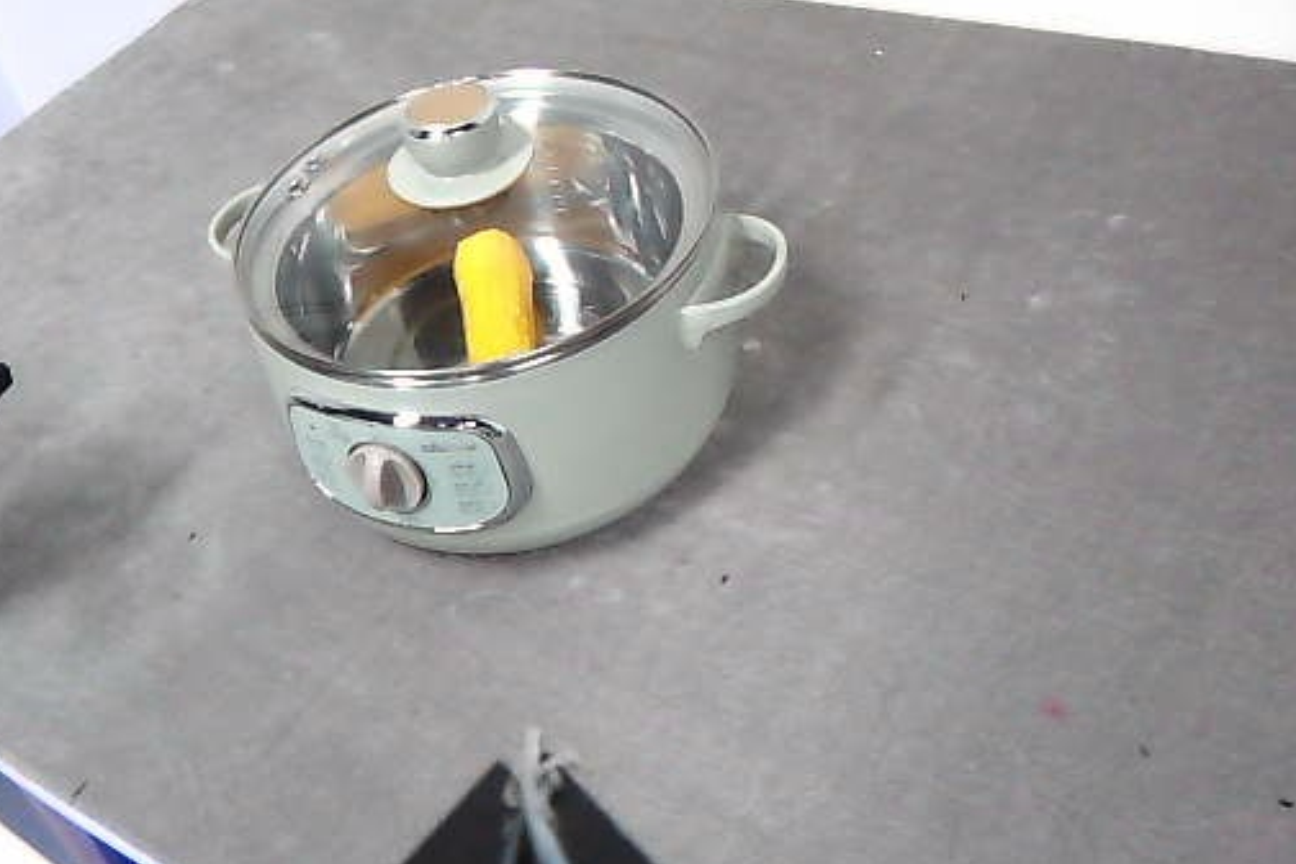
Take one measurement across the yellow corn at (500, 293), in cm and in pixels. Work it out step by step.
Physical span ≈ 3.9 cm
Edges: (460, 300), (533, 288)
Span in pixels = √((533 − 460)² + (300 − 288)²) = 74 px
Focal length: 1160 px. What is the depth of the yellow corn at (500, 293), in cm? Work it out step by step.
Depth = focal length × physical span / span in pixels = 1160 × 3.9 / 74 = 61.1 cm
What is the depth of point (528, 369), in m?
0.487
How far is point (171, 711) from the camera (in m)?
0.575
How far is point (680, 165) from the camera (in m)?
0.556
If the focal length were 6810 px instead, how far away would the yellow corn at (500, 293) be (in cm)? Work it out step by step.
Depth = focal length × physical span / span in pixels = 6810 × 3.9 / 74 = 358.9 cm
